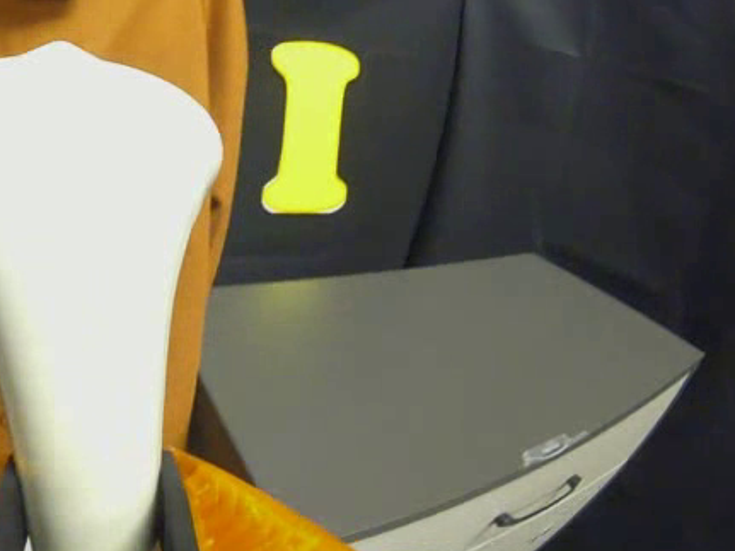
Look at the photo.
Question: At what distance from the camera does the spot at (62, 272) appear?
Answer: 10.5 cm from the camera.

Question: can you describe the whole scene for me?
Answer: a grey-topped cabinet with a pale front stands against a black backdrop, with a yellow shape like a capital i above it. on the left, a big smooth white object sits close to the camera in front of something orange-brown. there's also a bright orange piece along the bottom edge.

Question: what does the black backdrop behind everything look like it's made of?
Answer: some kind of dark fabric

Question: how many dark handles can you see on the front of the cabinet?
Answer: there's one dark handle in view.

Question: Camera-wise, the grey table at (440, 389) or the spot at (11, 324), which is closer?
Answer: The spot at (11, 324) is closer to the camera.

